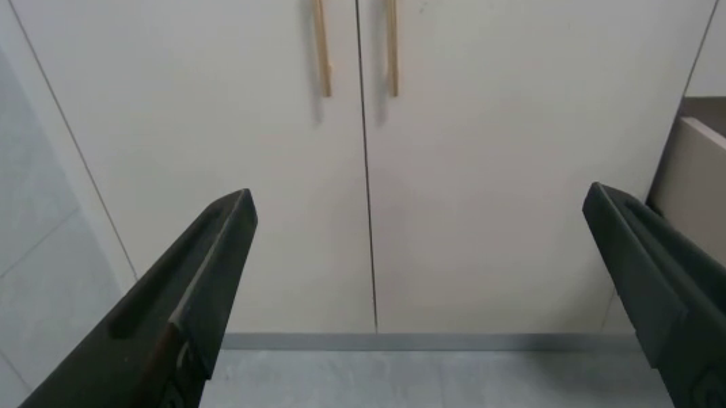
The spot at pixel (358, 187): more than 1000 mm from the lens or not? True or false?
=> False
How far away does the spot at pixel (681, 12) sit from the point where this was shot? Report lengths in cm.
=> Maybe 47.7 cm.
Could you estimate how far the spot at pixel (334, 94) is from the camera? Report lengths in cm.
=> Close to 55.7 cm.
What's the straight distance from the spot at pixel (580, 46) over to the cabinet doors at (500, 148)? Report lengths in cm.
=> 15.0 cm or so.
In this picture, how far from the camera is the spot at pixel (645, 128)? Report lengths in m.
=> The depth is 0.550 m.
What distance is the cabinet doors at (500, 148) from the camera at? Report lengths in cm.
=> Close to 57.9 cm.
